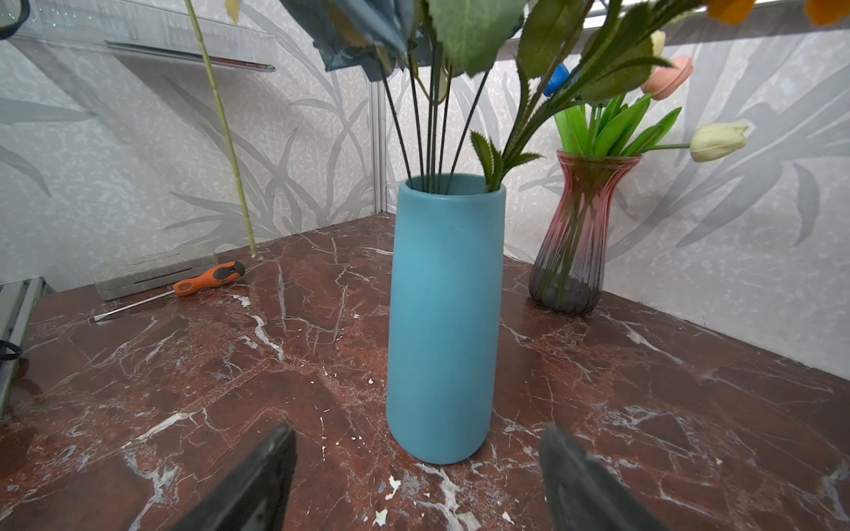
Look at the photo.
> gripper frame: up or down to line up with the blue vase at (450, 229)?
up
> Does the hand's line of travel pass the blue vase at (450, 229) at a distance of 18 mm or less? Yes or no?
No
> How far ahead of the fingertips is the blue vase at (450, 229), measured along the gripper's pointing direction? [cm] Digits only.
10.8
